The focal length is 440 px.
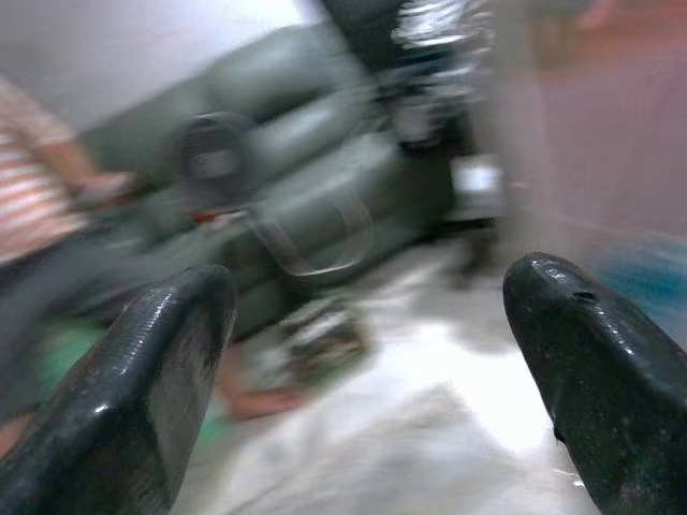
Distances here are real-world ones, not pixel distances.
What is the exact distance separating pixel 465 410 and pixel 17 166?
110.2cm

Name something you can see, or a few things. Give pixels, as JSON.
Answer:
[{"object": "green sofa", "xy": [310, 192]}]

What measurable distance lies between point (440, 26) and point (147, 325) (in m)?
1.238

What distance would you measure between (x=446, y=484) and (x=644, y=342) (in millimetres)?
962

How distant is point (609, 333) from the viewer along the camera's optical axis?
67 millimetres

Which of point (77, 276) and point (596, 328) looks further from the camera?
point (77, 276)

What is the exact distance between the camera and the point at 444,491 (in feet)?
2.903

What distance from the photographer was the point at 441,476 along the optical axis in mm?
914

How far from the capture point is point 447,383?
1.107 meters

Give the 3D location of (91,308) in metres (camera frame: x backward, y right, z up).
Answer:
(-0.909, -0.530, -0.109)

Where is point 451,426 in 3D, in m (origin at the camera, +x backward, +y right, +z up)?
(-0.999, 0.240, -0.389)

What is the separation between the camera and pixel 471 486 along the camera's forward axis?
0.876m

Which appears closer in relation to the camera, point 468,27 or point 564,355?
point 564,355

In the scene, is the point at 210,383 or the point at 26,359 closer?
the point at 210,383

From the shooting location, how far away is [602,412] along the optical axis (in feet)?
0.223

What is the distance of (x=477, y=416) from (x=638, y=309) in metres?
1.020

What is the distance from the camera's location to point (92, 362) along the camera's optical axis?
0.210 feet

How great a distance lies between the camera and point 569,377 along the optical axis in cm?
7.6
